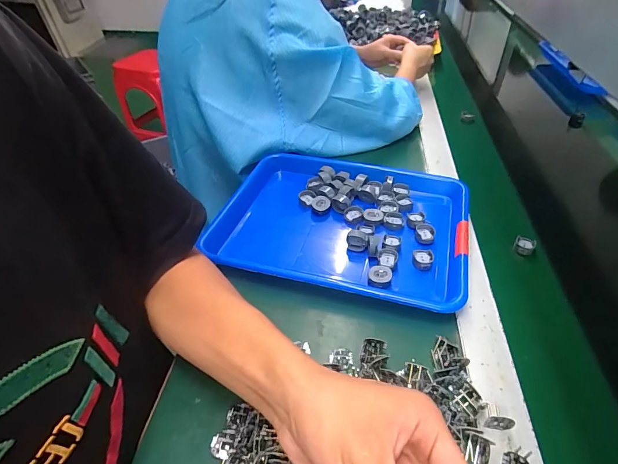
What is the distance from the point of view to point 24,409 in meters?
0.202

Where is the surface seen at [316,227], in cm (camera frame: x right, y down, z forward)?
(1.3, -0.7, 49.8)

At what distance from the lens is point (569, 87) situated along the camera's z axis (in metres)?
0.918

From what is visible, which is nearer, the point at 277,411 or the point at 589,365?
the point at 277,411

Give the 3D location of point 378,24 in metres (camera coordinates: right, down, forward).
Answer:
(0.220, -0.641, 1.064)

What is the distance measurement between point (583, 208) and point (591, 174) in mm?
144

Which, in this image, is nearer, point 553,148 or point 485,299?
point 485,299

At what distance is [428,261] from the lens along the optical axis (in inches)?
16.75

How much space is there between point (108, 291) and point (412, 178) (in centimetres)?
42.1

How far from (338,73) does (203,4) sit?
23.6 cm

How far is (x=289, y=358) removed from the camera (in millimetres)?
235

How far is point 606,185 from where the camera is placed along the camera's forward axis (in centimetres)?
113.5

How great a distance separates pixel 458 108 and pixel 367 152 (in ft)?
0.982

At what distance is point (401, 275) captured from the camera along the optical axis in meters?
0.423

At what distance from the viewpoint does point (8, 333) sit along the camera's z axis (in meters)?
0.191

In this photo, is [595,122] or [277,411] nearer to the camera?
[277,411]

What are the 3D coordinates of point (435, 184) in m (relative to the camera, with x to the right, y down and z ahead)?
(0.197, -0.073, 0.522)

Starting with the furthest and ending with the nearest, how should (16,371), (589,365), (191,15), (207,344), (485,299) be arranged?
(191,15), (589,365), (485,299), (207,344), (16,371)

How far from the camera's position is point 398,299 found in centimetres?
37.7

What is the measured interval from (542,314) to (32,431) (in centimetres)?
57.7

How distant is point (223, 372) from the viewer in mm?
272

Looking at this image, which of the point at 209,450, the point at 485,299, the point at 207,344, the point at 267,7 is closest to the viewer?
the point at 207,344

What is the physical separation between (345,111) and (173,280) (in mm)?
410
